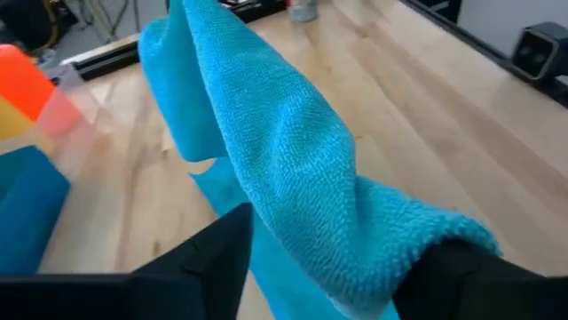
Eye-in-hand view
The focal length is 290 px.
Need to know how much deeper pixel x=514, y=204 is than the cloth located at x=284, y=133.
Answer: 14.6 cm
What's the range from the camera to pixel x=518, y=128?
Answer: 28.8 cm
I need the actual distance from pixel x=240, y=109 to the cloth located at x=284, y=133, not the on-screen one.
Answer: 2.2 cm
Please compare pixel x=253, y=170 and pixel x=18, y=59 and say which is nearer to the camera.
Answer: pixel x=253, y=170
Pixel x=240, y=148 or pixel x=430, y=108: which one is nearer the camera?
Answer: pixel x=240, y=148
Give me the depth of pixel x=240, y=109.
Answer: 10.6 cm
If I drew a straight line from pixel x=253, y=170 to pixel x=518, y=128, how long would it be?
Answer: 31.4 cm
